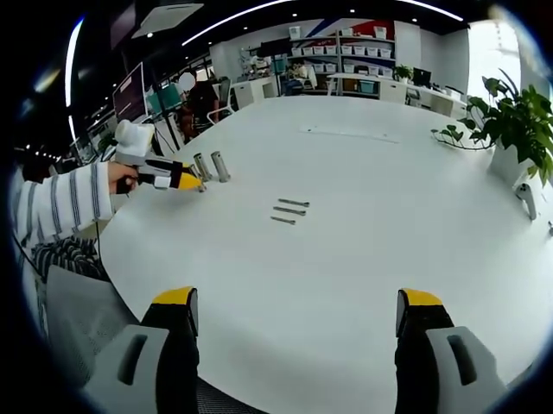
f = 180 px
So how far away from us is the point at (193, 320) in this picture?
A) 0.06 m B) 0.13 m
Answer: A
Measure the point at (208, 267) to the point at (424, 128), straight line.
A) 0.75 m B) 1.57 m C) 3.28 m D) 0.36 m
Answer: A
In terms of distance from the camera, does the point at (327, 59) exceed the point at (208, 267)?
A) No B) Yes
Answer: B
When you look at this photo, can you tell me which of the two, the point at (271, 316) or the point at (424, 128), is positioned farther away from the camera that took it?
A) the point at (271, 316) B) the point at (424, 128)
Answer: B
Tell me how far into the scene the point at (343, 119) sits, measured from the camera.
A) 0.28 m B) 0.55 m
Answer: B
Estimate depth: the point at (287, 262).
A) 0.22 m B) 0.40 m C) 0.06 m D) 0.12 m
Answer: A
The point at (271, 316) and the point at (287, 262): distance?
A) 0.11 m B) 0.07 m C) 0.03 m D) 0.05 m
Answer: B
